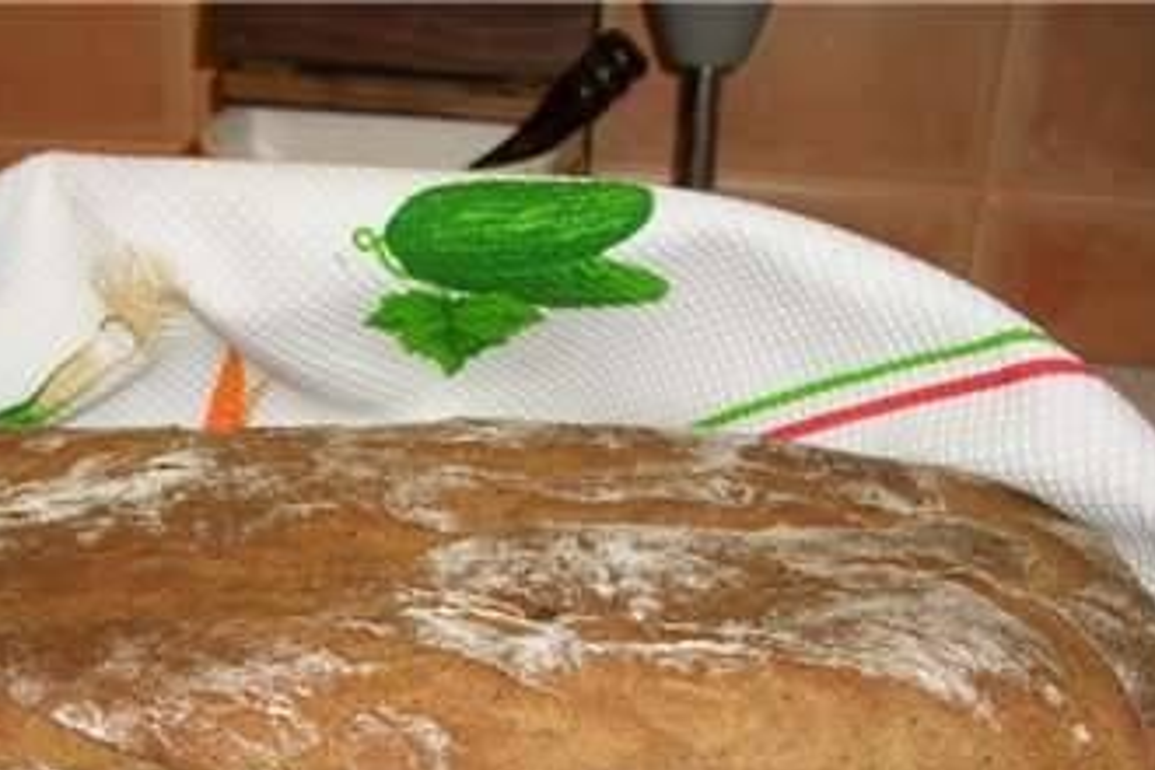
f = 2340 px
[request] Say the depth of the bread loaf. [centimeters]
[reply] 41.1
